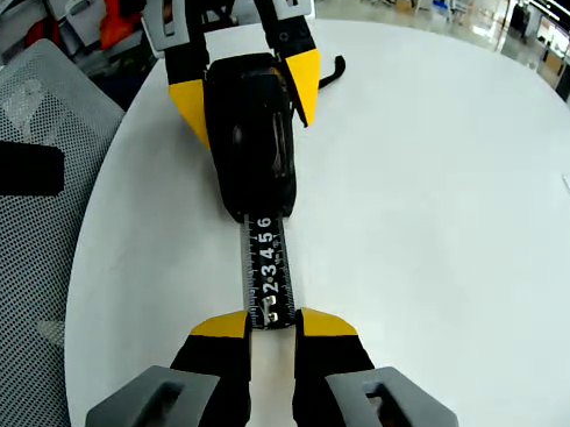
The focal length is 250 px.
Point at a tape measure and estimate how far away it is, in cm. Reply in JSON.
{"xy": [269, 299], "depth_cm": 11.4}
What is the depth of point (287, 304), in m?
0.113
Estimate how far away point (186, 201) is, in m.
0.165
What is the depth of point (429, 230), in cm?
13.8
